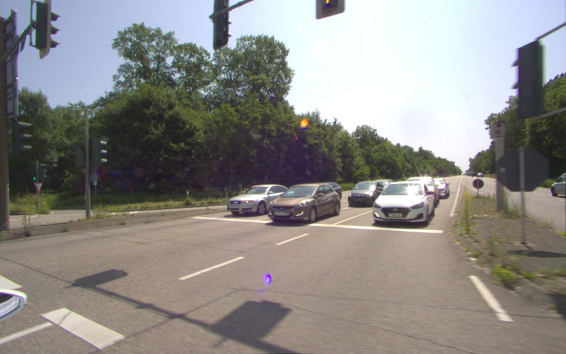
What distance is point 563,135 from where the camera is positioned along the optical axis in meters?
32.7

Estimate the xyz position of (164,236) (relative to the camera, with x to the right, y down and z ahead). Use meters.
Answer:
(-3.57, 1.57, 8.68)

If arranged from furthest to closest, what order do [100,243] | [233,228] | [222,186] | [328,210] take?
[222,186] > [328,210] > [233,228] > [100,243]

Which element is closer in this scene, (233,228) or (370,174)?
(233,228)

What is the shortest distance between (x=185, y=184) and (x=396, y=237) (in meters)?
24.5

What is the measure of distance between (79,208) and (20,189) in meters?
10.7

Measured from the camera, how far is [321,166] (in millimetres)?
37588

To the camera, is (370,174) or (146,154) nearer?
(146,154)

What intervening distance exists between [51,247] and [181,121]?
23812 millimetres

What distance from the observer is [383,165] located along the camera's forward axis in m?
75.5

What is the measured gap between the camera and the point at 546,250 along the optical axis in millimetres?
5587

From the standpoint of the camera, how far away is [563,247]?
589cm

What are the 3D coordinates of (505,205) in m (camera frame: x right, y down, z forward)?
(7.73, 0.77, 10.07)

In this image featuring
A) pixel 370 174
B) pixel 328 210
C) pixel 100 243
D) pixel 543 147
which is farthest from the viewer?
pixel 370 174

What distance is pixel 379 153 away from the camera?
75.6 meters

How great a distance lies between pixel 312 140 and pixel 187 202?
1651cm

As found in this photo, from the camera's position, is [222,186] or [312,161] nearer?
[222,186]

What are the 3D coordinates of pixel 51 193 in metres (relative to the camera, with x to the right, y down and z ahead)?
(-23.73, 1.12, 29.63)

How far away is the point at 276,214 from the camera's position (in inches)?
423

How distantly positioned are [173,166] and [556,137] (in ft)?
139

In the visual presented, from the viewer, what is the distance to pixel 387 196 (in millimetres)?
10529

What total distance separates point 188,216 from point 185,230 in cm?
444

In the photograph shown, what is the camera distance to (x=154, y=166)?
1087 inches
